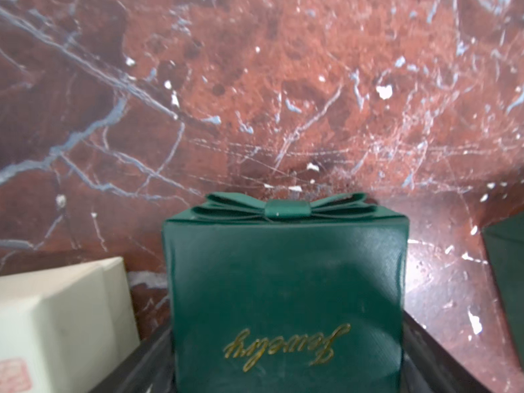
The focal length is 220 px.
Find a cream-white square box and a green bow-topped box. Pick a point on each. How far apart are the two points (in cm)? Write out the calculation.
Cream-white square box: at (55, 327), depth: about 5.9 cm
Green bow-topped box: at (286, 274), depth: about 7.6 cm
Gap across the image: about 6.1 cm
Depth gap = 7.6 - 5.9 = 1.7 cm
Total distance = sqrt(gap across the image^2 + depth gap^2) = sqrt(6.1^2 + 1.7^2) = 6.3 cm
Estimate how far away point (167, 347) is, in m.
0.076
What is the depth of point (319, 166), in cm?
9.6
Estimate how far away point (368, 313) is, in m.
0.079
